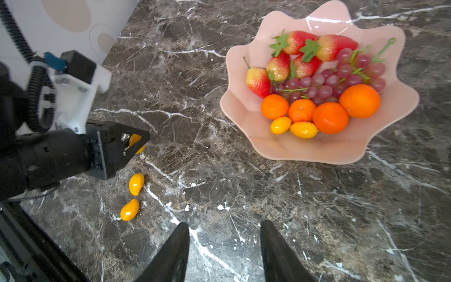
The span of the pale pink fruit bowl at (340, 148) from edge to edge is 24 cm.
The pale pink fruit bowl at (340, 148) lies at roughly 20 cm from the camera.
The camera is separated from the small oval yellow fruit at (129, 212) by 29 cm.
